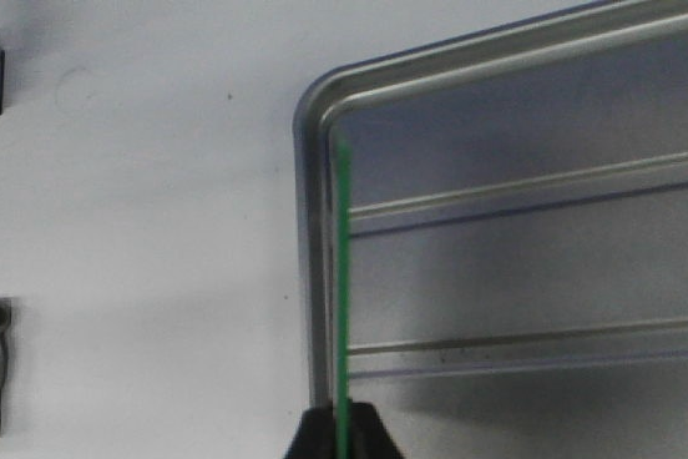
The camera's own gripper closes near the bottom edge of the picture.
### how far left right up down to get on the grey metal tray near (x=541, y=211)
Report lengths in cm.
right: 6 cm, up: 3 cm

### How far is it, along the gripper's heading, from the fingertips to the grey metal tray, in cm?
8 cm

